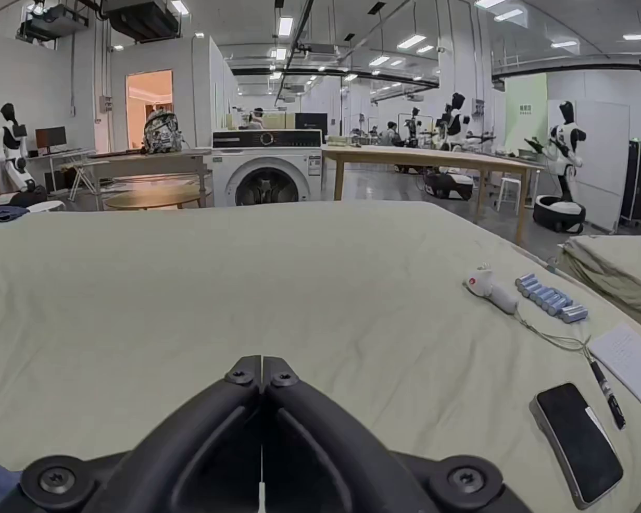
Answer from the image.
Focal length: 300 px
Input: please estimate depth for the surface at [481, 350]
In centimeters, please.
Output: Looks like 37.7 cm.
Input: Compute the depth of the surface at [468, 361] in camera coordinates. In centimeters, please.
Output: It's roughly 36.2 cm from the lens.
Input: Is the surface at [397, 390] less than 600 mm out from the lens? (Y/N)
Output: Y
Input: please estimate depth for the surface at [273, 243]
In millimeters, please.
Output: Roughly 705 mm.
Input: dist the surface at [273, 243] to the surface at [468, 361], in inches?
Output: Just about 19.6 in.
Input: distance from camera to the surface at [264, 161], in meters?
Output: Depth: 1.479 m.
